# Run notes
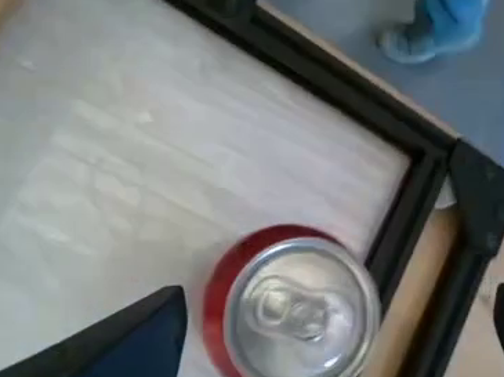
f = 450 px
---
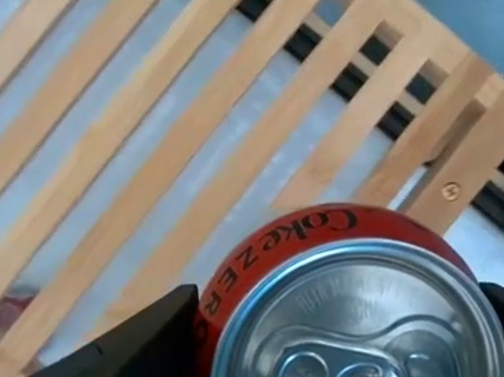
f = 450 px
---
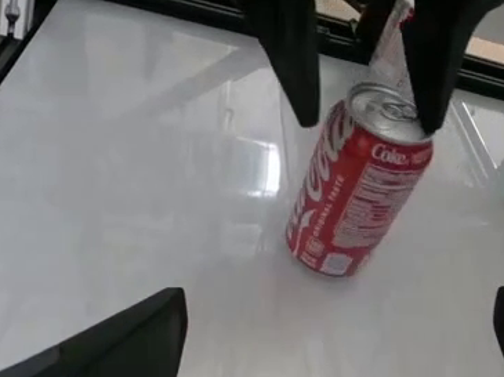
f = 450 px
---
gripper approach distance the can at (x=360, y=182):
0.152 m
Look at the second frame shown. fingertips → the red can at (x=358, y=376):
0.029 m
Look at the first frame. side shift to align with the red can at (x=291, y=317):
left by 0.014 m
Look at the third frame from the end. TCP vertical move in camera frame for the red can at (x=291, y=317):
down
